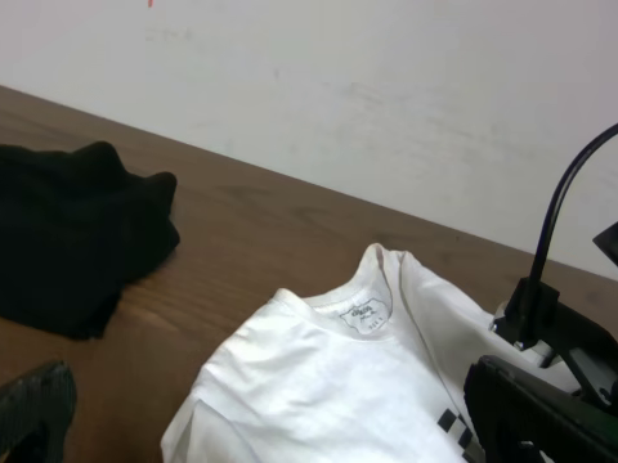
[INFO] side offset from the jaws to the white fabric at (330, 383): 4 cm right
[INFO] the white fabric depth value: 30 cm
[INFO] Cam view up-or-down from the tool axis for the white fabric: Down
